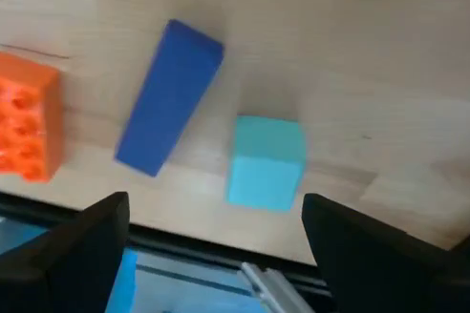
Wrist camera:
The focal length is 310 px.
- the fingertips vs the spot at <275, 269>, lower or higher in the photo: higher
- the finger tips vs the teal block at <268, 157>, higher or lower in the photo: lower
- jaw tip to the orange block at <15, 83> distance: 3.8 inches
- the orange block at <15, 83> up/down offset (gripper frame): up: 1.4 inches
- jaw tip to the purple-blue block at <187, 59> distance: 2.1 inches
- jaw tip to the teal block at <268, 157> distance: 1.1 inches
